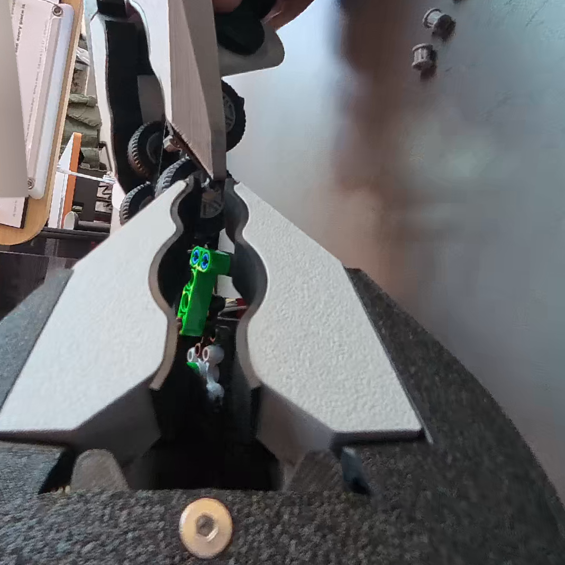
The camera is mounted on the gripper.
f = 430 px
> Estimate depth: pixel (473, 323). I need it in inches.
6 inches
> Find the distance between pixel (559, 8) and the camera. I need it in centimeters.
14 centimeters
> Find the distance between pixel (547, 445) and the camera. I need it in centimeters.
14 centimeters
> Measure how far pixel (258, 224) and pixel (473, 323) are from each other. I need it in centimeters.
9 centimeters
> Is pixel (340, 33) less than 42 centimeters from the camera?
Yep
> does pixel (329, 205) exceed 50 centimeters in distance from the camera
Nope
